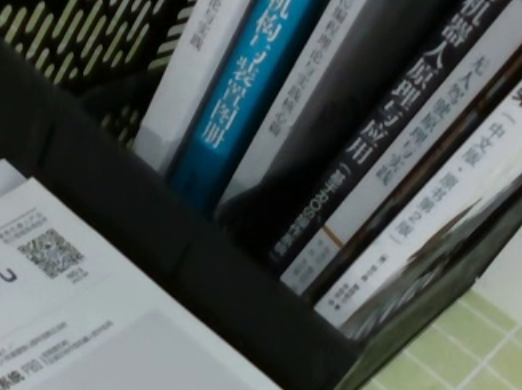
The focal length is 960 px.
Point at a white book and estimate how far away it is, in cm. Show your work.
Position in the image: (173, 99)
Edges: (181, 36), (223, 56)
Apparent span = √((223 - 181)² + (56 - 36)²) = 47 px
Physical span ≈ 2.0 cm
Depth = focal length × physical span / apparent span = 960 × 2.0 / 47 = 40.9 cm
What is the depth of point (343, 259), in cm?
37.3
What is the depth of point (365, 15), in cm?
37.5
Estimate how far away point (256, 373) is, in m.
0.38
